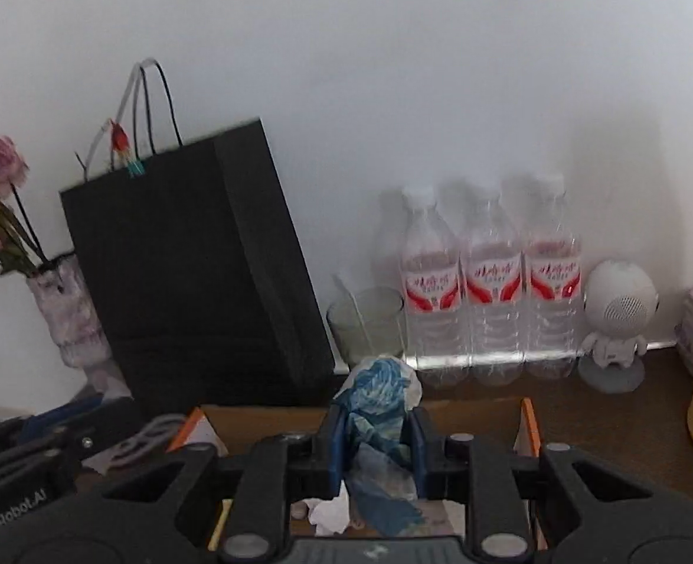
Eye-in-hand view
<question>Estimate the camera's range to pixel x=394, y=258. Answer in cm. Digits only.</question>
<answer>48.8</answer>
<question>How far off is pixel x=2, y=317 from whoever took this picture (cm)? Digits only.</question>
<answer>72.6</answer>
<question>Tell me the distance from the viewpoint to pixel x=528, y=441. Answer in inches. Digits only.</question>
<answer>12.2</answer>
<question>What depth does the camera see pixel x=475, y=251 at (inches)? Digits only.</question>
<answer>16.3</answer>
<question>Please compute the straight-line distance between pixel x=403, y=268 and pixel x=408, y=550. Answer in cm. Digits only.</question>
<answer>39.5</answer>
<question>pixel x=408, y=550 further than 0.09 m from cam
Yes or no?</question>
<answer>no</answer>
